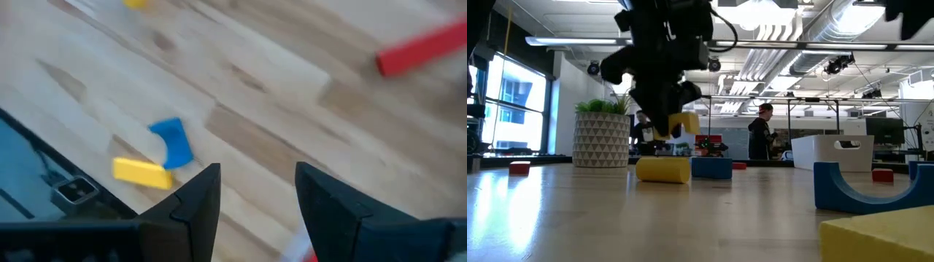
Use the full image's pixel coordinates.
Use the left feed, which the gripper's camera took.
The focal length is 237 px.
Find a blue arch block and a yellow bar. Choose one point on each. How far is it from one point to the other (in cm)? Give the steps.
Blue arch block: pixel (171, 142), depth ~ 31.2 cm
Yellow bar: pixel (143, 173), depth ~ 33.5 cm
Difference across the image ~ 6.4 cm
Depth difference = 33.5 - 31.2 = 2.3 cm
Distance = sqrt(difference across the image**2 + depth difference**2) = sqrt(6.4**2 + 2.3**2) = 6.8 cm
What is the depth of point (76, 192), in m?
0.347
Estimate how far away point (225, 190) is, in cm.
31.7
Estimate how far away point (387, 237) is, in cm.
5.0
